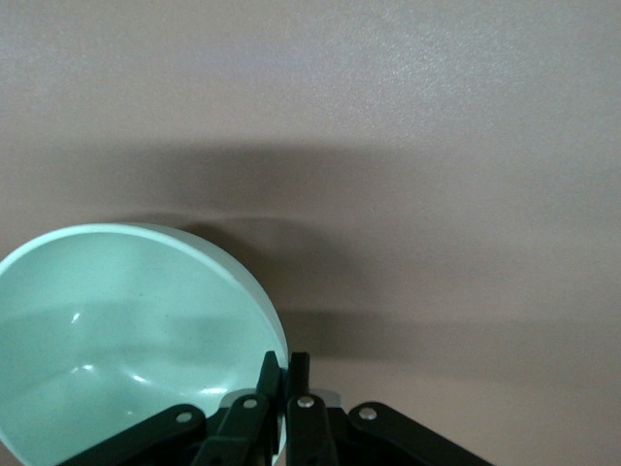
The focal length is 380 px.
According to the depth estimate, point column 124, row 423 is 18.8 centimeters from the camera.
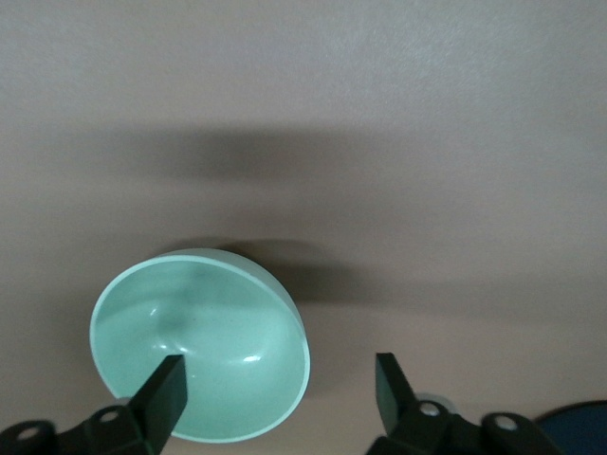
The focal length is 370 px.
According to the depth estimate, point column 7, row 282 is 27.5 centimeters from the camera.
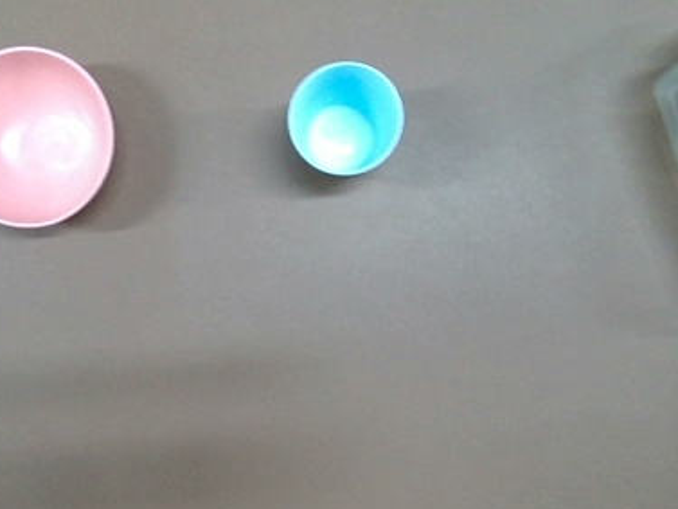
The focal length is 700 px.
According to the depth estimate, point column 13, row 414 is 55.4 centimeters from the camera.
